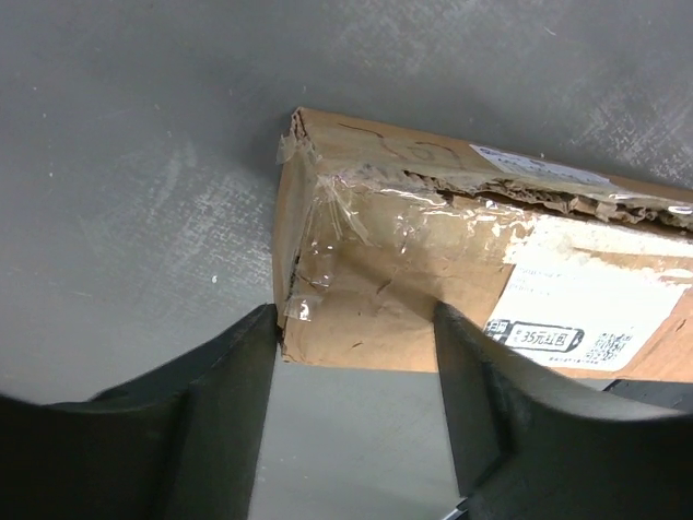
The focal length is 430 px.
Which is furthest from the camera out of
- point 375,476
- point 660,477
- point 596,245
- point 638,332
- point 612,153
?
point 375,476

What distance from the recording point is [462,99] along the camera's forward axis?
0.185m

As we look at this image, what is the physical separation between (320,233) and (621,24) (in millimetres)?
167

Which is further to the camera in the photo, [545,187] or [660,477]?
[545,187]

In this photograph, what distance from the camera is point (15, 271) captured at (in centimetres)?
18.9

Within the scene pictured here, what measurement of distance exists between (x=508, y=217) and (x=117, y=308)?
0.183 m

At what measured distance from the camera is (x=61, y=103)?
15.9cm

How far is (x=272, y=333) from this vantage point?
0.460 ft

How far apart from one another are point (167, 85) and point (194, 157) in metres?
0.029

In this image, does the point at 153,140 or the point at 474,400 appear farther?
the point at 153,140

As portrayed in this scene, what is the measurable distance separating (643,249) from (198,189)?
0.173 m

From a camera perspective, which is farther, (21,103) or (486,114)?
(486,114)

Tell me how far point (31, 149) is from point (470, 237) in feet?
0.550

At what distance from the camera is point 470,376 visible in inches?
3.82

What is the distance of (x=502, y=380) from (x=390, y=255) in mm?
55

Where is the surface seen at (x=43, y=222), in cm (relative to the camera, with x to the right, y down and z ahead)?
(-12.8, -1.6, 18.0)

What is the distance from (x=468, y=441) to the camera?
9.9 centimetres

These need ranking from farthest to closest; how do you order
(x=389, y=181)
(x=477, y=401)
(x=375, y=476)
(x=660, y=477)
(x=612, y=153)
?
(x=375, y=476), (x=612, y=153), (x=389, y=181), (x=477, y=401), (x=660, y=477)

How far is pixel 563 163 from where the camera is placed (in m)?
0.210

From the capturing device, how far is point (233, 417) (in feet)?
0.321

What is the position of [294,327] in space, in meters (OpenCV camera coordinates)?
(-0.016, 0.021, 0.132)

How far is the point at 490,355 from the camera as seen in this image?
95mm

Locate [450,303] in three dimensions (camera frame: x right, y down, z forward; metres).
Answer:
(0.035, 0.014, 0.141)
